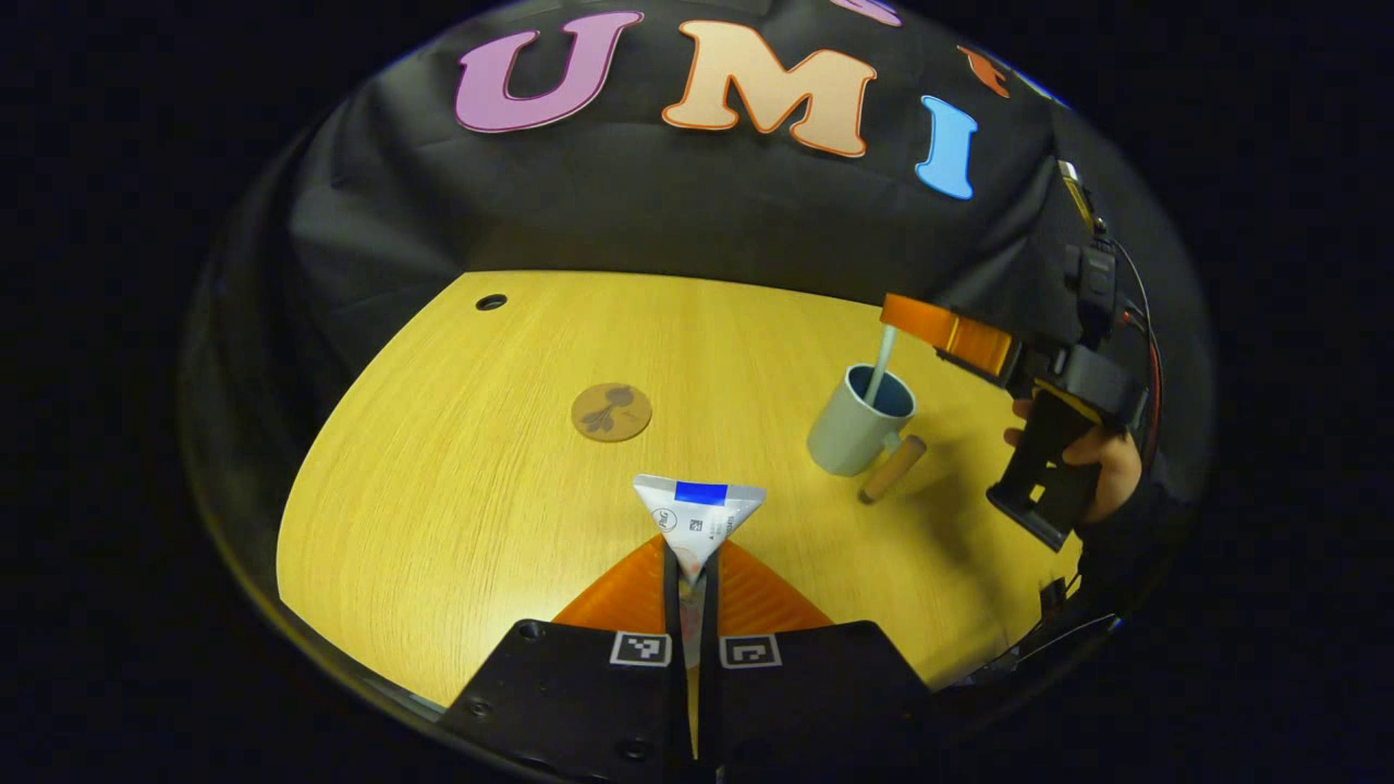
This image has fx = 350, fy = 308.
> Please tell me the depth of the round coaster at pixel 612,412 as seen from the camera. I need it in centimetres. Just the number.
35.3
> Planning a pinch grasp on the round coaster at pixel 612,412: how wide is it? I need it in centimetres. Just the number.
8.5
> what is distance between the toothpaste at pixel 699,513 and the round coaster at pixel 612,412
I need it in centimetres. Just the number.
24.6
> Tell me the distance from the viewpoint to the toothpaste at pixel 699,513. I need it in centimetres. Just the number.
12.5
